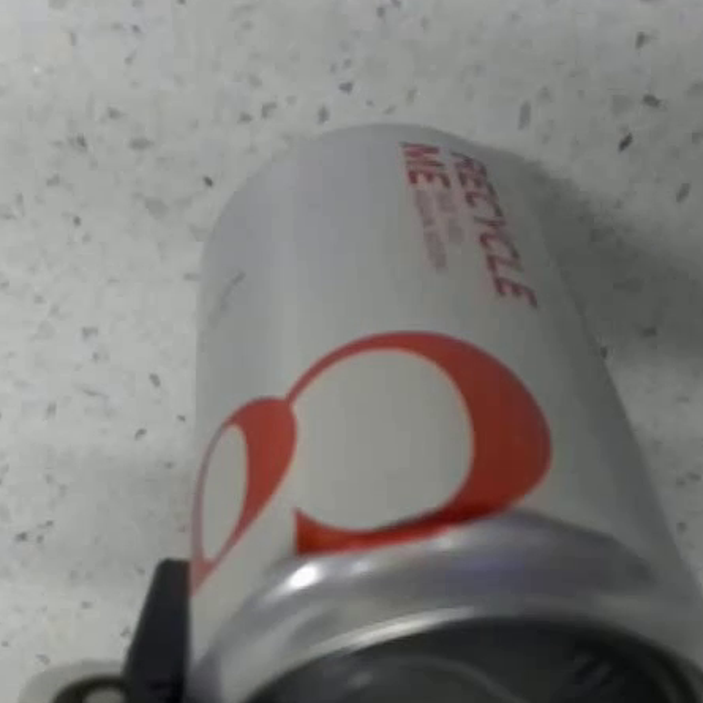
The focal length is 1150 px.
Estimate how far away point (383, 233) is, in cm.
16.1
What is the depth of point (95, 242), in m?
0.206
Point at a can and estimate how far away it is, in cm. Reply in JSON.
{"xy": [462, 643], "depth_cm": 11.9}
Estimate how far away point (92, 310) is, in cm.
21.3
